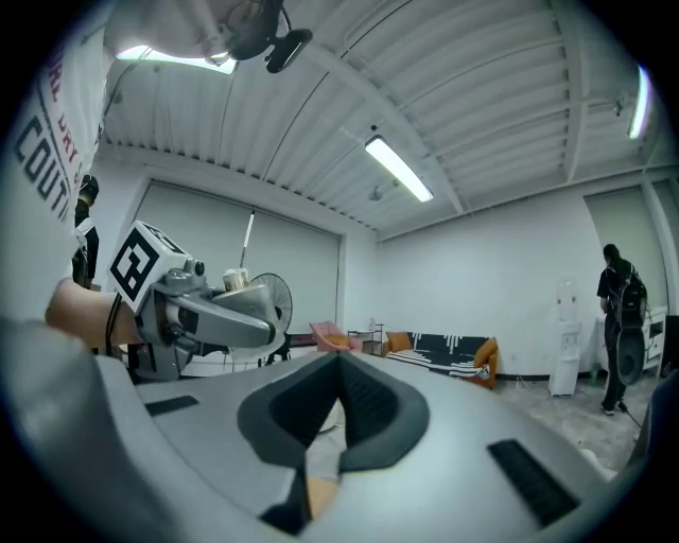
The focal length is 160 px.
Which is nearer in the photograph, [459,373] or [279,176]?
[459,373]

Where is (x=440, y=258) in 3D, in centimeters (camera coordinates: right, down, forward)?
(185.4, -24.9, 269.4)

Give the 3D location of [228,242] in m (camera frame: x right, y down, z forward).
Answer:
(-1.661, -0.432, 2.054)

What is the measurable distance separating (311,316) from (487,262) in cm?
310.6

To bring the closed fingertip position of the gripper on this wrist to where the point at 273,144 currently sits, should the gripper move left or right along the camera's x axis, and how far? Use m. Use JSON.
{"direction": "left", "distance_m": 0.819}

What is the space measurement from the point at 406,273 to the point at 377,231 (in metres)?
1.25

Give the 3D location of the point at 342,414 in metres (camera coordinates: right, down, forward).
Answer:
(0.008, 1.309, 1.178)

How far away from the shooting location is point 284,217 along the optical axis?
2.62 meters

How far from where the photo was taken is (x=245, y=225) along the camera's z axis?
7.316 feet

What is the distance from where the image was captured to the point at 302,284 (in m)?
2.71

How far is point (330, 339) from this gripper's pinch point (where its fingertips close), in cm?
235.1

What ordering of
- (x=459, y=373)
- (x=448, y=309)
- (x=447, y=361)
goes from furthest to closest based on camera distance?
(x=448, y=309)
(x=447, y=361)
(x=459, y=373)

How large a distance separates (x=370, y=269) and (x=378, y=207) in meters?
1.34

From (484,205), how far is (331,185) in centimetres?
253.8

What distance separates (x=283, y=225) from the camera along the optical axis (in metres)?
2.62

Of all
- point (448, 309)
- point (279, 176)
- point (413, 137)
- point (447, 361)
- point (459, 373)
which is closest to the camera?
point (413, 137)

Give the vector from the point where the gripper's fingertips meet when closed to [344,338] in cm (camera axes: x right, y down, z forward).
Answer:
(5.3, 98.3, 224.1)

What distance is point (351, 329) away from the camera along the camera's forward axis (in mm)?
2929

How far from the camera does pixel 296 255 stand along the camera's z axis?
2707mm

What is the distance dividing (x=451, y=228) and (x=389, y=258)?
1436mm

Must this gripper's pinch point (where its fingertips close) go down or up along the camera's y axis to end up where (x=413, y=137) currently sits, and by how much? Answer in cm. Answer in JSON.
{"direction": "up", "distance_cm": 139.8}

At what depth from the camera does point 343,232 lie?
3.17m

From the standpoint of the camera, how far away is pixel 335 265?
125.47 inches

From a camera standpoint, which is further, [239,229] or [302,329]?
[302,329]

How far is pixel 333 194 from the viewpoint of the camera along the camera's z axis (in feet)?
8.29

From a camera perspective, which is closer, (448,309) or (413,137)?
(413,137)

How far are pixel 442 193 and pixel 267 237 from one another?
295.1 centimetres
